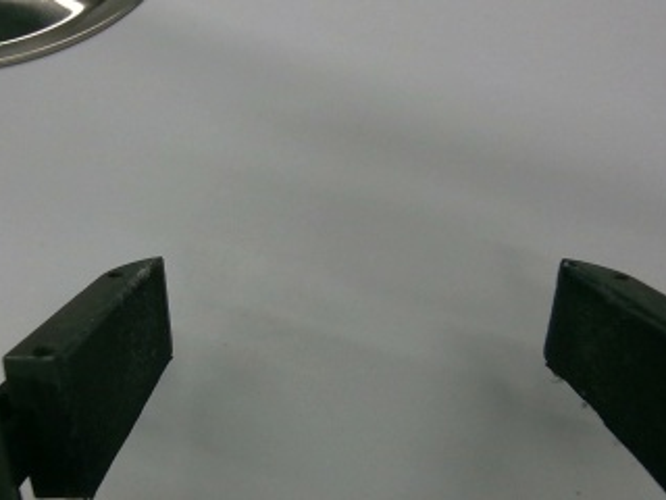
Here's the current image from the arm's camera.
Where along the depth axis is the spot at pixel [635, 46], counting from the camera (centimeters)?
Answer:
Around 17.6 cm.
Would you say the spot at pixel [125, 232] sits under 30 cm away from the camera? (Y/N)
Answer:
Y
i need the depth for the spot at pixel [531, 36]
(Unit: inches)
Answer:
The camera is 6.9 in from the spot at pixel [531, 36].
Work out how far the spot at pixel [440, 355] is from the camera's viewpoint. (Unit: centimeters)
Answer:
Maybe 11.4 cm.
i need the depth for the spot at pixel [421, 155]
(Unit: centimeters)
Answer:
Estimated at 14.4 cm.
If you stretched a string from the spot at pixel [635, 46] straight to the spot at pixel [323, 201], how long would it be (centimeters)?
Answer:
It's about 14.1 cm.
